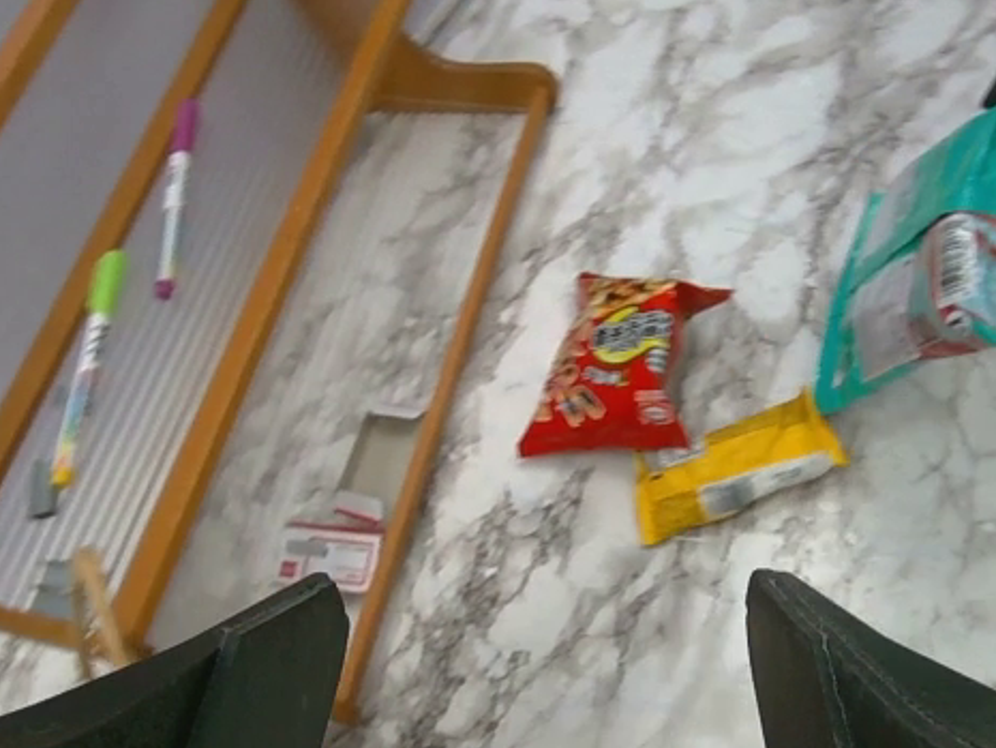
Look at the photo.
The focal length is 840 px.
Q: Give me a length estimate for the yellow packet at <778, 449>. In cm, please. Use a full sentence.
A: In real life, the yellow packet at <778, 449> is about 11.7 cm long.
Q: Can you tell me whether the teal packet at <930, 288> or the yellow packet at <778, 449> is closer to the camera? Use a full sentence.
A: Between the teal packet at <930, 288> and the yellow packet at <778, 449>, the one that comes first in depth is the teal packet.
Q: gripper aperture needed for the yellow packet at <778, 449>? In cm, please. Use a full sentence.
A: A grasp on the yellow packet at <778, 449> requires a jaw opening of about 4.6 cm.
